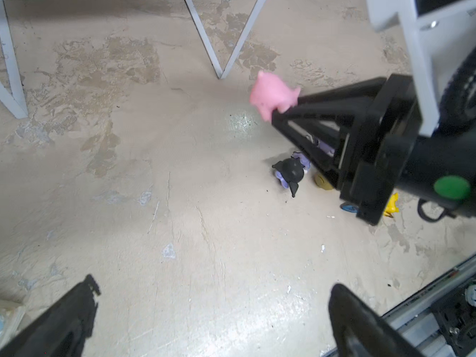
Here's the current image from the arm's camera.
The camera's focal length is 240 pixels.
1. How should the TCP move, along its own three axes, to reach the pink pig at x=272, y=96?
right 5.5 centimeters, up 4.1 centimeters, forward 14.9 centimeters
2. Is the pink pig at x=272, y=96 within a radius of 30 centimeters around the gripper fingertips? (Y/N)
Y
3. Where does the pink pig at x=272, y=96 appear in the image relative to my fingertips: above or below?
above
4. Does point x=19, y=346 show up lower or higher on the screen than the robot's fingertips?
lower
